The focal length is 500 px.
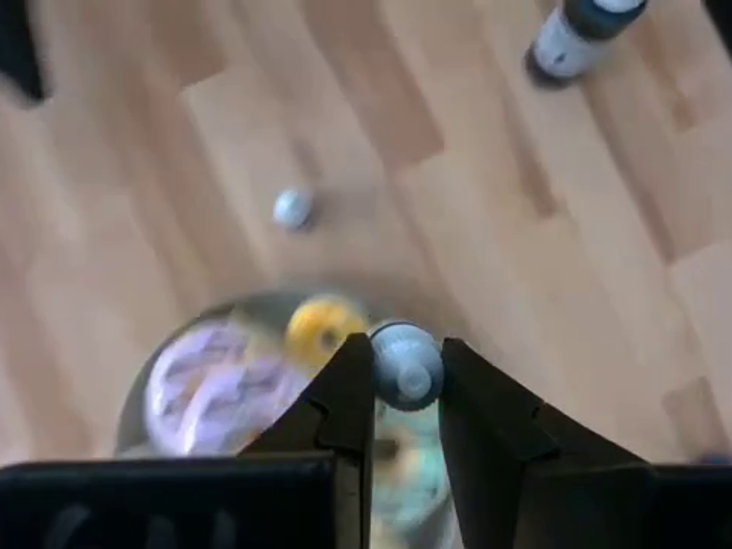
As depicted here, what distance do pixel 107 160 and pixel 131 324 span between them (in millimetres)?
98

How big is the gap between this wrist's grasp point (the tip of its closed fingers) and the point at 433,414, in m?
0.16

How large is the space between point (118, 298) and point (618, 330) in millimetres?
297

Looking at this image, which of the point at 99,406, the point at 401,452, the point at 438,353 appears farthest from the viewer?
the point at 99,406

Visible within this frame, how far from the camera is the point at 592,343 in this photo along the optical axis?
0.953ft

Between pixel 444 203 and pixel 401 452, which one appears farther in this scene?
pixel 444 203

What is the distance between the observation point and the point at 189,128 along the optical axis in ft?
0.97

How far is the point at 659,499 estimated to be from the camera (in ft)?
0.12

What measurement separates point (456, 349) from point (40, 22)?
0.34 m

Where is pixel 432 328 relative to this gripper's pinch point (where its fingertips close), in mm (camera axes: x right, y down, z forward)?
(27, 12, 182)

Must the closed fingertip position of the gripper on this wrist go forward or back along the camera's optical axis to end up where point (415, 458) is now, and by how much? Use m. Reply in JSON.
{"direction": "forward", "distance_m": 0.146}

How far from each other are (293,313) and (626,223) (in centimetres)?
20.4

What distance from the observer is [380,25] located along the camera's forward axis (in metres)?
0.30

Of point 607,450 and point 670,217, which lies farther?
point 670,217

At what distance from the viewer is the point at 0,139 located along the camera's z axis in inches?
11.67

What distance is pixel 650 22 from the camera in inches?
11.75

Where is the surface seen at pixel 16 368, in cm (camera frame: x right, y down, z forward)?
(-20.5, 5.5, 29.0)

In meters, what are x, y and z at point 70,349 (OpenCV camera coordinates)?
(-0.173, 0.044, 0.291)

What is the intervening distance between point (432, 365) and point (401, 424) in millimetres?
172

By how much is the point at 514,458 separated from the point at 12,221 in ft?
1.08

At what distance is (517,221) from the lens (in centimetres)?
29.4

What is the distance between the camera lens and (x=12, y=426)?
28.9 cm

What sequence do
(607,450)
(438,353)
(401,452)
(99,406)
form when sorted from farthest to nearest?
(99,406)
(401,452)
(438,353)
(607,450)

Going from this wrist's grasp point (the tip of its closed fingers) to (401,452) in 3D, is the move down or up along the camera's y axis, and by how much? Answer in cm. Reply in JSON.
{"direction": "down", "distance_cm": 7.3}

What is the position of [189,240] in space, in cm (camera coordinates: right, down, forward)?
(-10.4, -2.0, 29.4)

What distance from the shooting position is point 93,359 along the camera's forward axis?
0.29 m

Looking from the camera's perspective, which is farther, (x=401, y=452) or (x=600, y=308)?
(x=600, y=308)
